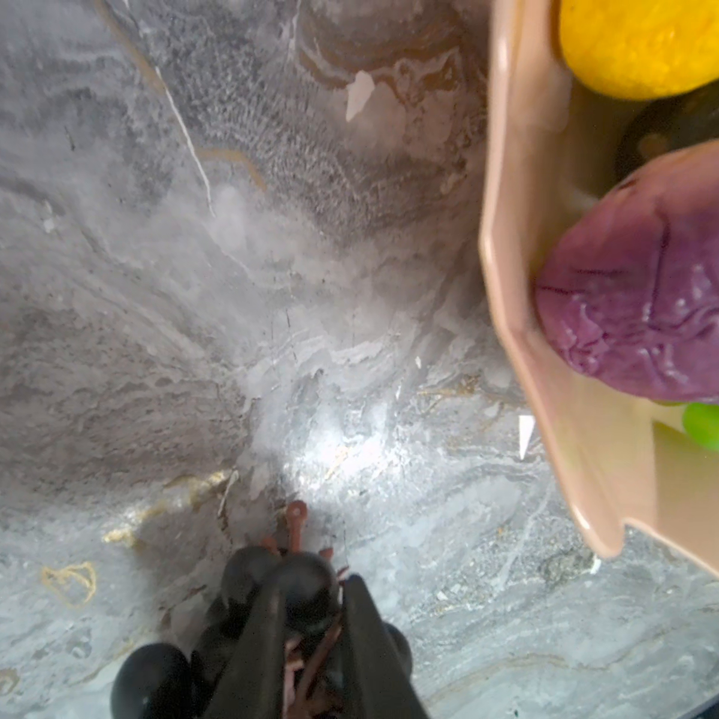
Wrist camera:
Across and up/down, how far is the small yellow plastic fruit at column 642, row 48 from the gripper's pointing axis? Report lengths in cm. right: 7.7 cm; up: 10.8 cm
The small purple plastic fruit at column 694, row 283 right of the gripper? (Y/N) Y
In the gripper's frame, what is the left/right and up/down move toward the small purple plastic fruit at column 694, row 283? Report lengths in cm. right: 8.2 cm; up: 6.5 cm
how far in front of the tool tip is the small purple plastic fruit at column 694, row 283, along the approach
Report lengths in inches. 0.9 in
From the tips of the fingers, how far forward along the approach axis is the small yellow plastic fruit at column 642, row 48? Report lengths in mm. 52 mm
